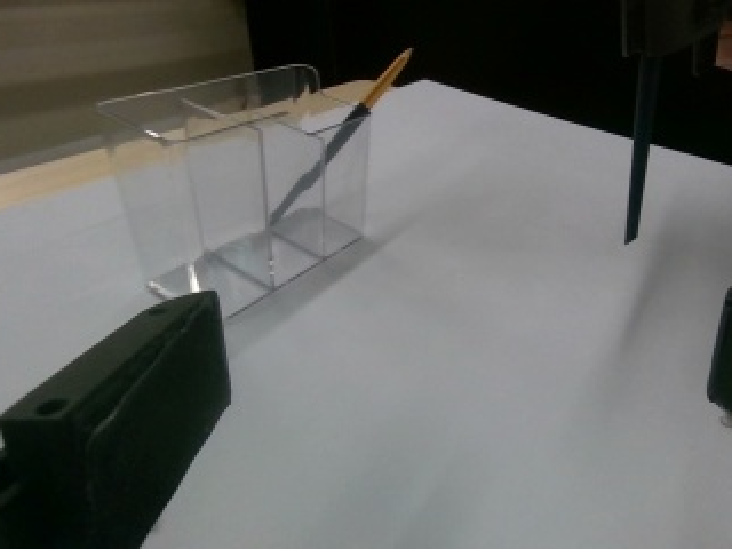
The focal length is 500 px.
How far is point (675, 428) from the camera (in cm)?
23.1
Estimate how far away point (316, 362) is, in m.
0.24
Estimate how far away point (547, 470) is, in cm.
20.7
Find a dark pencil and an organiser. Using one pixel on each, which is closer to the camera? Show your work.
Dark pencil: at (390, 74), depth ≈ 27.2 cm
Organiser: at (239, 149), depth ≈ 21.9 cm
Depths: 21.9 < 27.2
Answer: organiser
